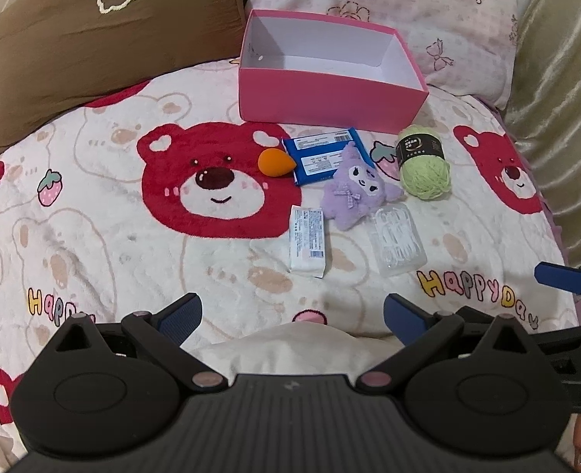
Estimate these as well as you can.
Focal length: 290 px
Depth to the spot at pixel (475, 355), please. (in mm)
It's about 63 millimetres away.
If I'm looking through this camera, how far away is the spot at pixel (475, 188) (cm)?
I'd say 45 centimetres.
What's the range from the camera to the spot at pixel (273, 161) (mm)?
Around 400 millimetres.
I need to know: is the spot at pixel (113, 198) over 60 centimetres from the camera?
no
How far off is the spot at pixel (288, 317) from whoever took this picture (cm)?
The camera is 34 centimetres from the spot at pixel (288, 317).
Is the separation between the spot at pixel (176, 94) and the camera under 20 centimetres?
no
